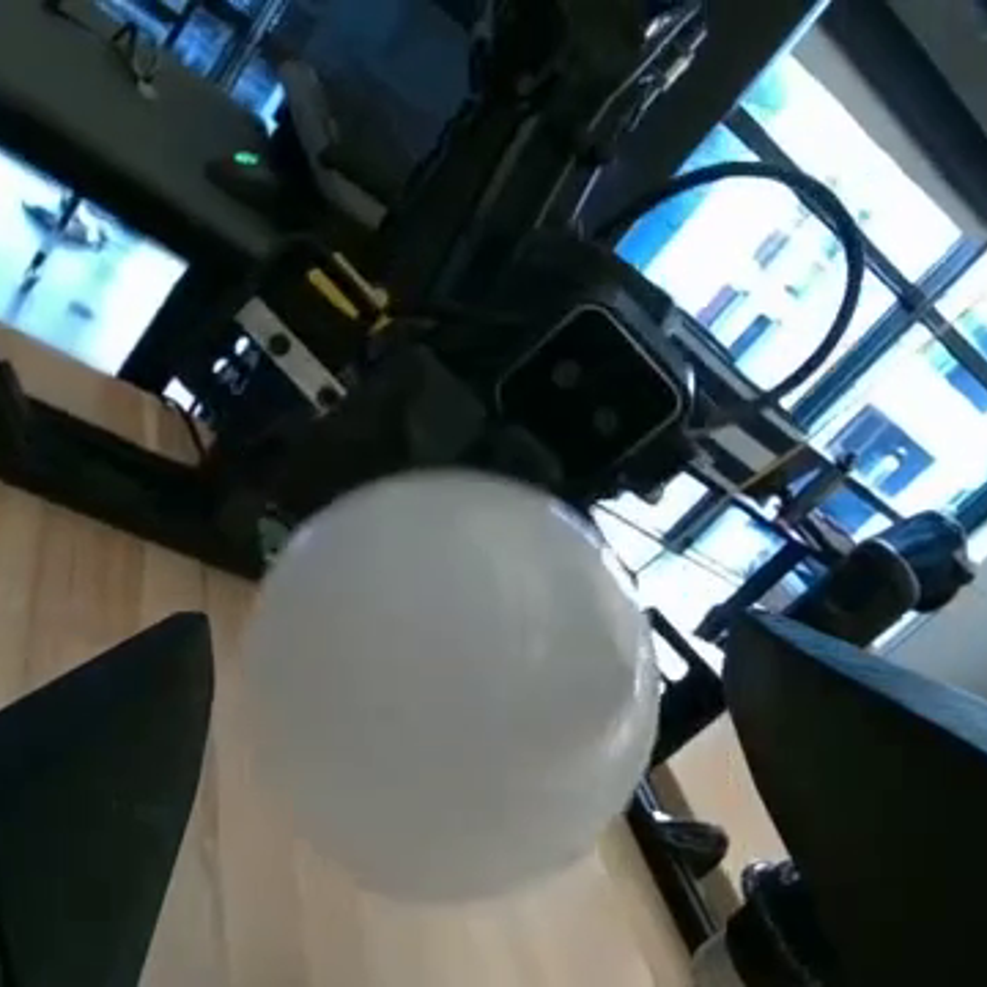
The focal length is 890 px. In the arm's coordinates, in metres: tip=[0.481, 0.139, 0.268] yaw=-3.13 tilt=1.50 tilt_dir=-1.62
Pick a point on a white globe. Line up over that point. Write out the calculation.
White globe: pixel (453, 673)
Spot straight below the gripper: (477, 649)
Gap right in the picture ≈ -0.002 m
Gap up in the picture ≈ -0.003 m
Picture right, in the arm's axes = (cos(yaw), sin(yaw)) = (cos(-3.13), sin(-3.13)) = (-1.000, -0.012)
Picture up, in the arm's axes = (-sin(yaw), cos(yaw)) = (0.012, -1.000)
Move = gap right · picture right + gap up · picture up = -0.002 · (-1.000, -0.012) + (-0.003) · (0.012, -1.000) = (0.002, 0.003) m
Target = tip + move = (0.481, 0.139) + (0.002, 0.003) = (0.483, 0.142) m
Distance to move = √(0.002² + 0.003²) = 0.004 m
Lined up already (within 0.02 m)? 0.004 < 0.02, so yes
